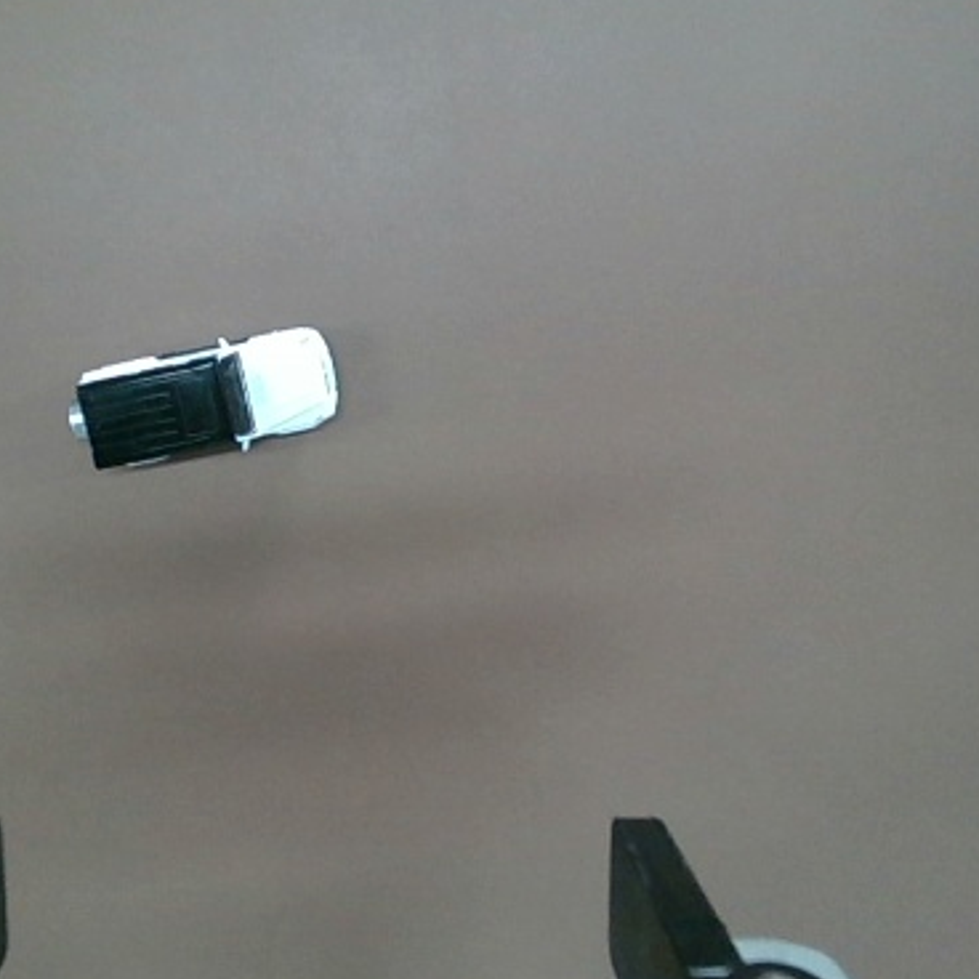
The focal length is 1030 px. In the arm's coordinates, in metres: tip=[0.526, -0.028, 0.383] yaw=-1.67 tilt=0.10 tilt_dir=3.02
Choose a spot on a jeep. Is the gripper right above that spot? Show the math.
Jeep: at (206, 403)
Spot straight below the gripper: (357, 426)
Gap right in the picture ≈ -0.072 m
Gap up in the picture ≈ 0.020 m
Picture right, in the arm's axes = (cos(yaw), sin(yaw)) = (cos(-1.67), sin(-1.67)) = (-0.099, -0.995)
Picture up, in the arm's axes = (-sin(yaw), cos(yaw)) = (0.995, -0.099)
Move = gap right × picture right + gap up × picture up = -0.072 × (-0.099, -0.995) + 0.020 × (0.995, -0.099) = (0.027, 0.070) m
New position = tip + move = (0.526, -0.028) + (0.027, 0.070) = (0.553, 0.042) m
Length of the move = √(0.027² + 0.070²) = 0.075 m
Lined up (within 0.02 m)? 0.075 ≥ 0.02, so no
